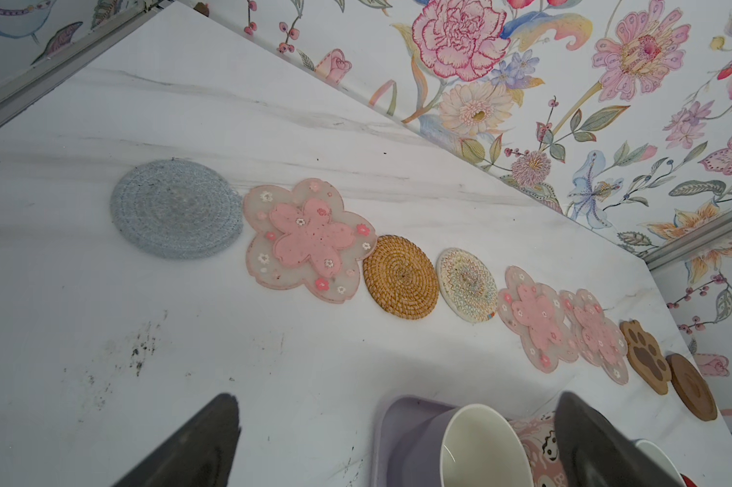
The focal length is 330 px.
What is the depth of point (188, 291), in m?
0.281
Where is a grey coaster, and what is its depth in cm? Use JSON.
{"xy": [176, 207], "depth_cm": 31.1}
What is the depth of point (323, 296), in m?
0.341
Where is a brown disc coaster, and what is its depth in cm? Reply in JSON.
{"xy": [400, 276], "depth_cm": 40.4}
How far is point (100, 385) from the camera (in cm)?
22.4
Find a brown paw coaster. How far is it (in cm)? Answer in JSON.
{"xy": [646, 357], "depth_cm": 58.5}
